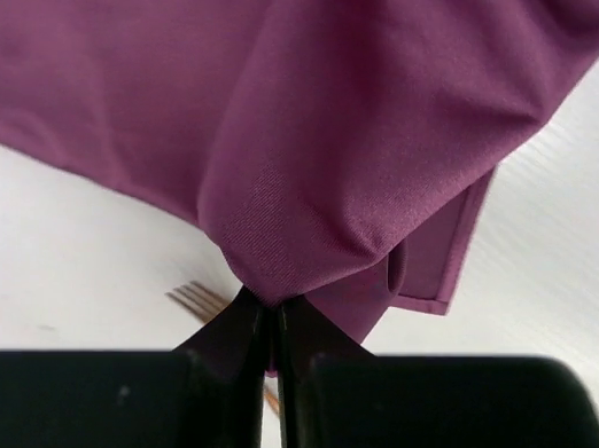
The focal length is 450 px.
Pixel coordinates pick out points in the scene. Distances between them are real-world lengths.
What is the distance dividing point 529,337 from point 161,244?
209 mm

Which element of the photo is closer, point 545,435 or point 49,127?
point 545,435

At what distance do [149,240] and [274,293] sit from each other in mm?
166

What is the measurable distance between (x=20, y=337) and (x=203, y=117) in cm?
21.5

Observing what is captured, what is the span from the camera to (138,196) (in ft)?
0.809

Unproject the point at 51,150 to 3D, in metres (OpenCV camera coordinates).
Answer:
(-0.138, -0.041, 0.242)

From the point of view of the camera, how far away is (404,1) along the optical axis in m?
0.172

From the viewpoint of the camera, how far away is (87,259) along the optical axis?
0.271m

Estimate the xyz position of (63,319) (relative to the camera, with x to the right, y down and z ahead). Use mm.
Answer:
(-157, 63, 291)

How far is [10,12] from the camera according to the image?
8.58 inches

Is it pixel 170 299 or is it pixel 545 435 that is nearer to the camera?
pixel 545 435

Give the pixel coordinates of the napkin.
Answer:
(289, 147)

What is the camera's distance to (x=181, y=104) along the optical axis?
0.221 m

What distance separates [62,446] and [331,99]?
167mm

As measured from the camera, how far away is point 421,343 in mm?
255

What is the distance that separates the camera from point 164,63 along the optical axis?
0.705 ft

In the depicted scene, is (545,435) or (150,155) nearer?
(545,435)

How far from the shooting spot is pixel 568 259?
22.5 cm
